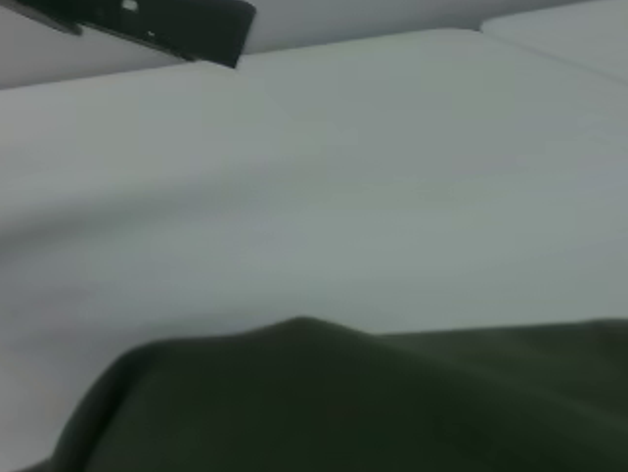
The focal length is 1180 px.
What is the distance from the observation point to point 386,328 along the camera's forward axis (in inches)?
17.28

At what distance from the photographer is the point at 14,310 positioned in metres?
0.469

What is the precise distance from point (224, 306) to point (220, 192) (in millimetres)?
128

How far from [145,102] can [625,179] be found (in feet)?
1.013

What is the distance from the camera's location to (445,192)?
0.566m

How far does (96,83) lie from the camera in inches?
30.96

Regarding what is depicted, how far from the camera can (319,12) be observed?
2.832ft

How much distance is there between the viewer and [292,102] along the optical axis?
0.723 metres

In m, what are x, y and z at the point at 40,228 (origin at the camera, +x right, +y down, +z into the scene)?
(-0.126, -0.004, 0.551)

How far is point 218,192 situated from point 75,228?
0.240ft

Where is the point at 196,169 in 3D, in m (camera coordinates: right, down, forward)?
(-0.061, -0.035, 0.618)

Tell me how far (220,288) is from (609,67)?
0.385 meters

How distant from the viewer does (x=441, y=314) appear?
44.8 cm

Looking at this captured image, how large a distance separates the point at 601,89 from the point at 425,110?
11.1cm

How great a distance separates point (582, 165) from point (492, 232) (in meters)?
0.100

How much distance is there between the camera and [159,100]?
74.0 cm

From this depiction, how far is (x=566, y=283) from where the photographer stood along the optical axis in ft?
1.535

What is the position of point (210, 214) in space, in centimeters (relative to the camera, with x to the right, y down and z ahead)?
(-4.9, -1.0, 55.7)
